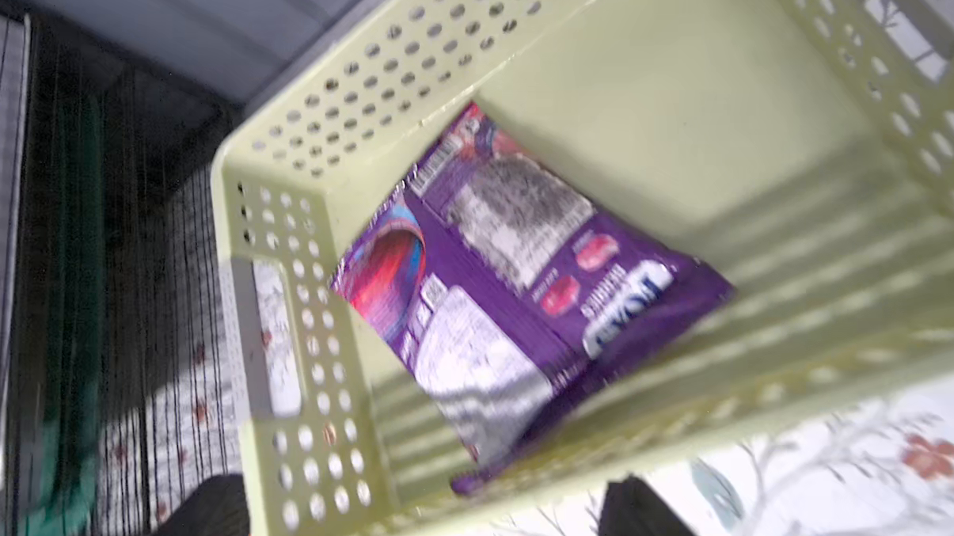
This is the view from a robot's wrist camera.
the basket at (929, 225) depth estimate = 19.5 centimetres.
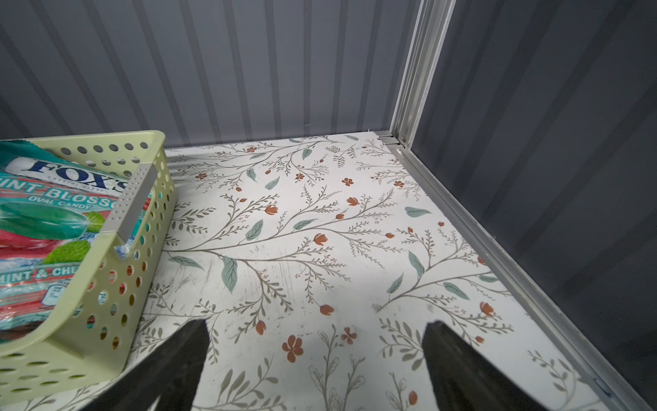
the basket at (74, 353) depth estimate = 13.0 centimetres.
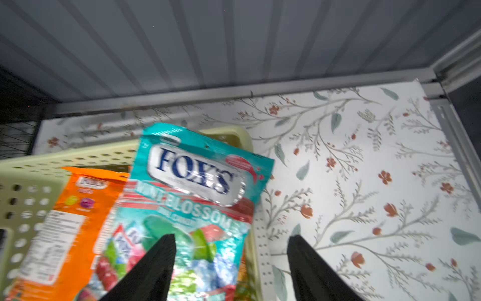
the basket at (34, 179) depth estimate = 20.7 centimetres.
